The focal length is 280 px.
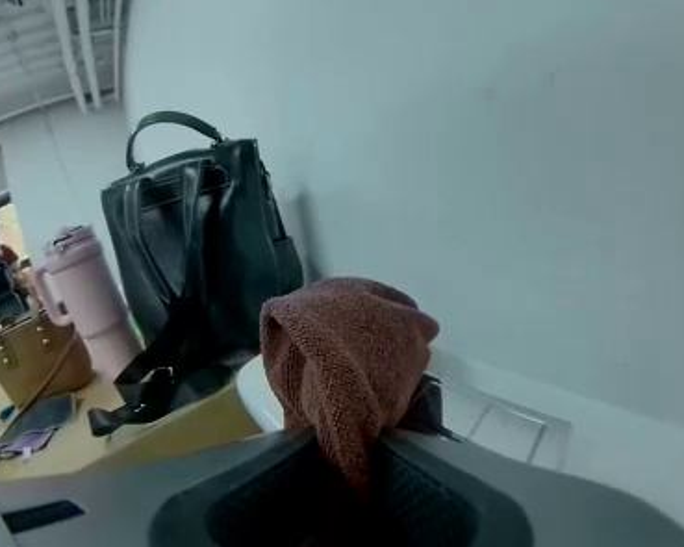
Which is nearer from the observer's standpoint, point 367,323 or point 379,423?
point 379,423

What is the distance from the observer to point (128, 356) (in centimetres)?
38.2

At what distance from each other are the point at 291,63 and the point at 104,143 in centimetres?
349.2

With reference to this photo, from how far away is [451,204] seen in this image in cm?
24.7

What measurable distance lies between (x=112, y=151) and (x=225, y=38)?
10.465ft

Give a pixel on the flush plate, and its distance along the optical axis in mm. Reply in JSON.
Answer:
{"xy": [516, 431], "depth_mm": 101}

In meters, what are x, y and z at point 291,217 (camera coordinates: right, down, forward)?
(-0.087, -0.097, 0.478)

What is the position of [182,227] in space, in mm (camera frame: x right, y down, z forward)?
(-200, -59, 323)

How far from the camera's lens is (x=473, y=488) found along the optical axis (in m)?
0.055

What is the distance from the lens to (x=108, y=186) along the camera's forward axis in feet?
1.065

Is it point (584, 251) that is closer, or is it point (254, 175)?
point (584, 251)

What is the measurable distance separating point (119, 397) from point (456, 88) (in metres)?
0.580

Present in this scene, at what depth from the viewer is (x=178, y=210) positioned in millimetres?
326

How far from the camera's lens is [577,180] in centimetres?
15.8

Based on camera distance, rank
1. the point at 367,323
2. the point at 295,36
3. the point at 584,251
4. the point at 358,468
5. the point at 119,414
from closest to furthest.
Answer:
the point at 358,468 < the point at 367,323 < the point at 584,251 < the point at 119,414 < the point at 295,36

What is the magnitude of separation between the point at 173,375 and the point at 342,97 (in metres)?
0.430

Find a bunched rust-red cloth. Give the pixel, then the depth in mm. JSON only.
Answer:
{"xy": [343, 353], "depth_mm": 96}

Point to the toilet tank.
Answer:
(681, 494)

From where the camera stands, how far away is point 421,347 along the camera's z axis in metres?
0.111

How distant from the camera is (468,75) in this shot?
0.191m
